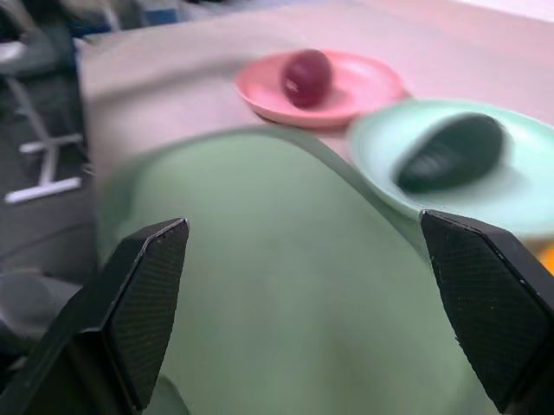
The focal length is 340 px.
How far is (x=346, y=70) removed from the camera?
44.3 cm

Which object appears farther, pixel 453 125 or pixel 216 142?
pixel 216 142

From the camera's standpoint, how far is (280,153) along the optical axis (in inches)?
12.49

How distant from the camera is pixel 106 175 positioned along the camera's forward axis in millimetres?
305

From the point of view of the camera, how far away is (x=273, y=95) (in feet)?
1.32

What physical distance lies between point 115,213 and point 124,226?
0.78 inches

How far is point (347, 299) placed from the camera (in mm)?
200

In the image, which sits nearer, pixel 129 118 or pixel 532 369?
pixel 532 369

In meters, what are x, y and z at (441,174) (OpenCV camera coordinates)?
(0.120, -0.023, 0.243)

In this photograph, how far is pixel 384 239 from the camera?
0.762 ft

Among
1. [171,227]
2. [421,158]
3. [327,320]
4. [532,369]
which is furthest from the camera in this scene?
[421,158]

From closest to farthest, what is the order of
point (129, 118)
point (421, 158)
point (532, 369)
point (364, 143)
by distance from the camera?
point (532, 369), point (421, 158), point (364, 143), point (129, 118)

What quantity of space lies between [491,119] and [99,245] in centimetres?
29.7

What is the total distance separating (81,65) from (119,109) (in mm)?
193

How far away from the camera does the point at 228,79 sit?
17.90 inches

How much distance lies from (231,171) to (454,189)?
0.586 feet

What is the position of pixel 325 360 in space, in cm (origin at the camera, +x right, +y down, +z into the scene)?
(2.7, 7.9, 17.3)

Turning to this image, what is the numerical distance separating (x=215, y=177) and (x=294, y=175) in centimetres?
6.8

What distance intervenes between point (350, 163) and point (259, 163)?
0.08 metres

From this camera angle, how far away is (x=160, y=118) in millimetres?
383

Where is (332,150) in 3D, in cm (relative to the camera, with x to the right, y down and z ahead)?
(5.5, -5.1, 31.6)

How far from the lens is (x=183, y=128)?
365mm

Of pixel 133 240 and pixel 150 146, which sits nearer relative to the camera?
pixel 133 240
